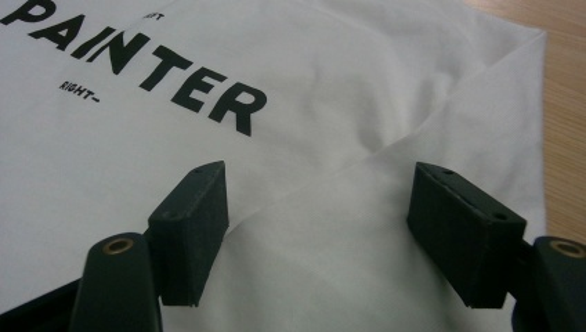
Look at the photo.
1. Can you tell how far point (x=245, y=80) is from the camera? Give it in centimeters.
approximately 14 centimeters
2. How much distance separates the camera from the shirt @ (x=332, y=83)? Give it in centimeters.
approximately 14 centimeters
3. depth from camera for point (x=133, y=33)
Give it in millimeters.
approximately 154 millimeters
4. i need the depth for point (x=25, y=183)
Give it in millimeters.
approximately 110 millimeters
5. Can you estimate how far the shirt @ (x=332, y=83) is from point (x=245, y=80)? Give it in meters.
approximately 0.04 meters
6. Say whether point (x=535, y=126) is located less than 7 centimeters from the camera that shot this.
no
